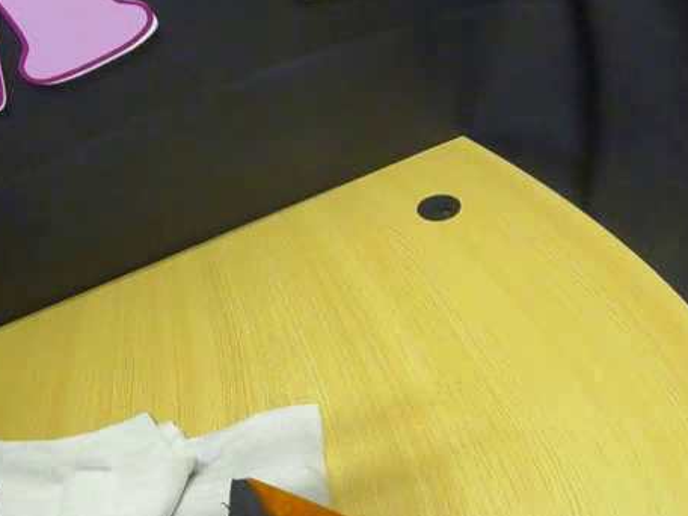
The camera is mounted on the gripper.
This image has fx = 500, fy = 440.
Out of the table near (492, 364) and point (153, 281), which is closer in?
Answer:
The table near (492, 364) is nearer the lens.
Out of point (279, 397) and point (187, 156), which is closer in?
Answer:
Point (279, 397) is nearer the lens.
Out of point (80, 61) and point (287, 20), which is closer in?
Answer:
Point (80, 61) is nearer the lens.
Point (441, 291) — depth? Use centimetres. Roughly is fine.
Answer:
It's 52 cm away.
